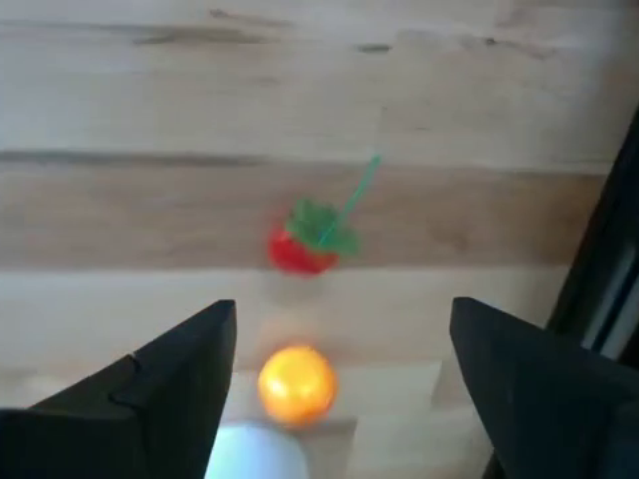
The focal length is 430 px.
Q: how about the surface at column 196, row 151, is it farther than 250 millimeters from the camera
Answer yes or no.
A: No
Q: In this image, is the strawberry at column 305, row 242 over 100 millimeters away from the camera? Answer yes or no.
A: Yes
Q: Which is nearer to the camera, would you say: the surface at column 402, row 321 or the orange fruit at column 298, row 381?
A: The orange fruit at column 298, row 381
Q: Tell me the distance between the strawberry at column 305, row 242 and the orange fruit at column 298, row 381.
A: Approx. 55 millimeters
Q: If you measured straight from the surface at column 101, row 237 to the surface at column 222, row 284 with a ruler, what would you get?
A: Approx. 48 millimeters
